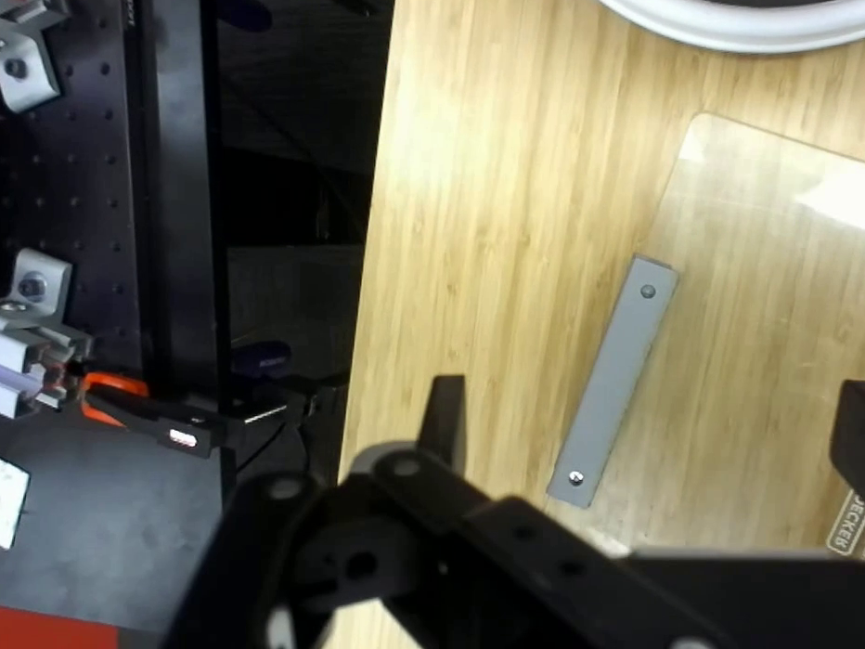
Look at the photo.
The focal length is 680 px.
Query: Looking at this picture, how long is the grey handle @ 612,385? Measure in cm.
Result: Around 12.9 cm, longest side.
